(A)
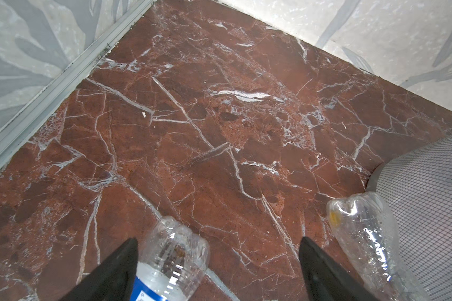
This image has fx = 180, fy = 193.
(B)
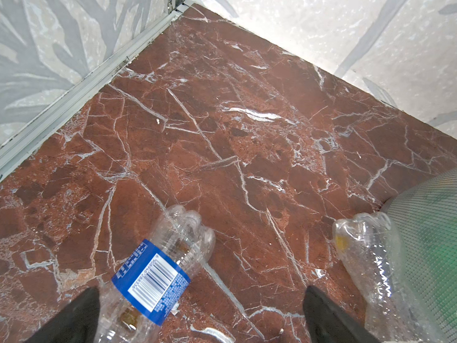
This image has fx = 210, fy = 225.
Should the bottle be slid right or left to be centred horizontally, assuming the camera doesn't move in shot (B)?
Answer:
Right
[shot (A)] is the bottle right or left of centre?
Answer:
Right
